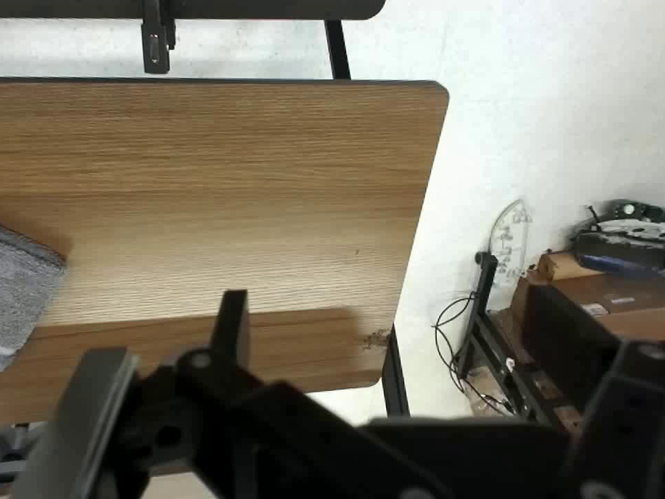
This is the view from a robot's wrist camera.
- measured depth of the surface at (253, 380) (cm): 10.4
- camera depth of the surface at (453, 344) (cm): 131.8
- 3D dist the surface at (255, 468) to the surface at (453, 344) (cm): 127.9
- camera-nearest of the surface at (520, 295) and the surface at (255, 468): surface at (255, 468)
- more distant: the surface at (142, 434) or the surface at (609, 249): surface at (609, 249)
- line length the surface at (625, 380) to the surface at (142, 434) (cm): 9.9
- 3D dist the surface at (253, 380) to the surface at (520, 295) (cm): 119.9
